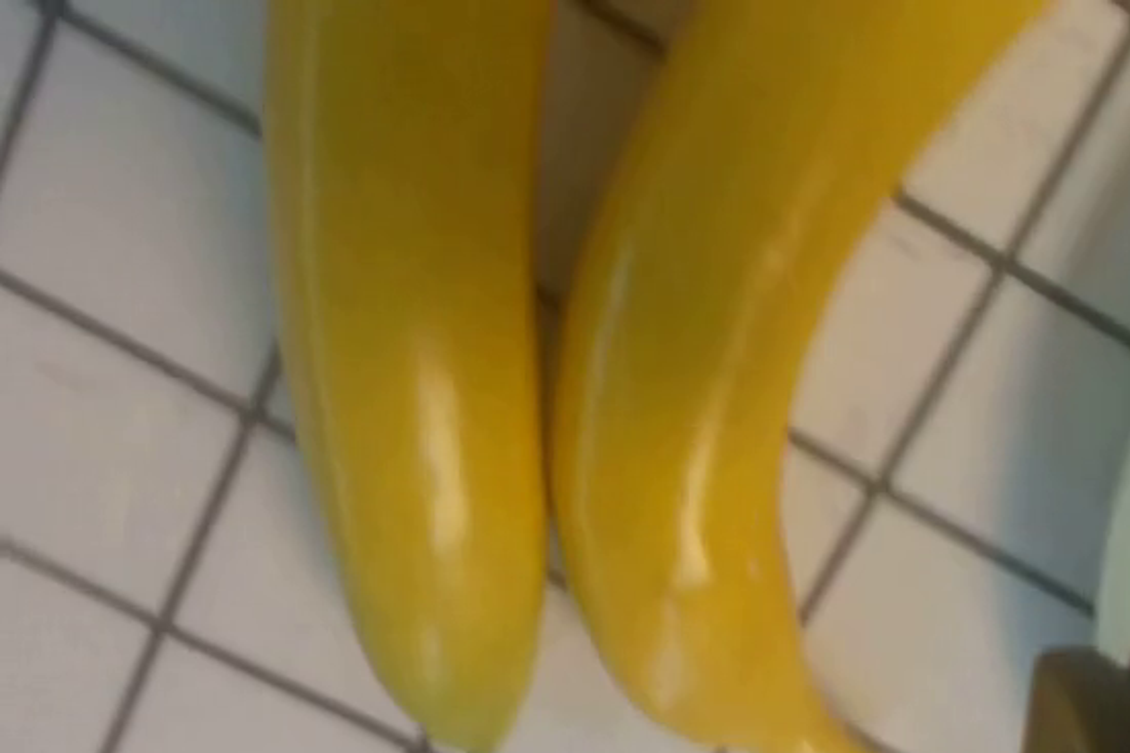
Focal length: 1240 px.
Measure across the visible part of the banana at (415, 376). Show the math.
True size ≈ 3.6 cm
Edge pixels: (285, 375), (535, 377)
Size in the image = √((535 − 285)² + (377 − 375)²) = 250 px
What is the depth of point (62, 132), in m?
0.206
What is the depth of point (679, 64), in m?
0.170
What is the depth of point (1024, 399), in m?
0.220
